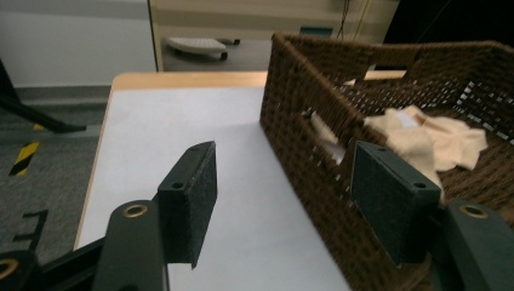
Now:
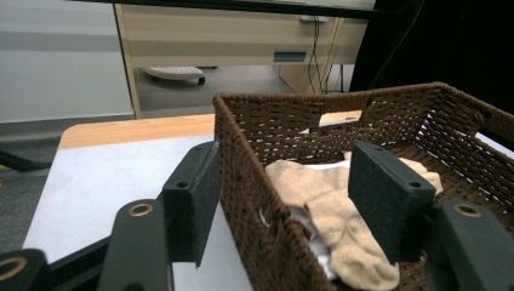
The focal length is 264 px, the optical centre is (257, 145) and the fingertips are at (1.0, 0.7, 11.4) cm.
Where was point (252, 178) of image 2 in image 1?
[321, 98]
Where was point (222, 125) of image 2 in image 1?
[281, 61]
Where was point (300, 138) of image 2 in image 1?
[345, 89]
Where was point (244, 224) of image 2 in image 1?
[302, 153]
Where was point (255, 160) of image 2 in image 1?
[324, 82]
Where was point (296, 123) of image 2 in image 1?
[344, 72]
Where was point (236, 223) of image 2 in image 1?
[291, 155]
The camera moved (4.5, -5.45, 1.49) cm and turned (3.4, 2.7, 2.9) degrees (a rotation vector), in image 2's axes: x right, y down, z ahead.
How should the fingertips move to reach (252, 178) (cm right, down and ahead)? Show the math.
Match in image 1: (321, 98)
Lens distortion: small
With the camera's turn undone = (321, 98) rotated by (-3.4, -2.7, -2.9) degrees = (305, 112)
Parallax in y = 112 - 178 = -66 px
Pixels from centre = 112 - 145 = -33 px
Depth = (focal length * move down - pixels from centre * move ahead) / parallax = (264 * (-5.45) - (-33) * 1.49) / (-66) = (-1438.8 - (-49.17)) / (-66) = -1389.63 / (-66) = 21.1 cm
Right of the camera = (x - centre x) * depth / focal length = (252 - 257) * 21.1 / 264 = -0.4 cm
Down from the camera = (y - centre y) * depth / focal length = (178 - 145) * 21.1 / 264 = 2.6 cm
From the fingertips = (right, down, depth) - fingertips = (-0.4, 2.6, 21.1) - (1.0, 0.7, 11.4) = (-1.4, 1.9, 9.7) cm
Between the fingers? no
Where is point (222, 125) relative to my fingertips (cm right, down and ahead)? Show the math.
Match in image 1: (281, 61)
Lens distortion: small
With the camera's turn undone = (281, 61) rotated by (-3.4, -2.7, -2.9) degrees = (264, 77)
Parallax in y = 77 - 125 = -48 px
Pixels from centre = 77 - 145 = -68 px
Depth = (focal length * move down - pixels from centre * move ahead) / parallax = (264 * (-5.45) - (-68) * 1.49) / (-48) = (-1438.8 - (-101.32)) / (-48) = -1337.48 / (-48) = 27.9 cm
Right of the camera = (x - centre x) * depth / focal length = (222 - 257) * 27.9 / 264 = -3.7 cm
Down from the camera = (y - centre y) * depth / focal length = (125 - 145) * 27.9 / 264 = -2.1 cm
From the fingertips = (right, down, depth) - fingertips = (-3.7, -2.1, 27.9) - (1.0, 0.7, 11.4) = (-4.7, -2.8, 16.5) cm
Between the fingers? no
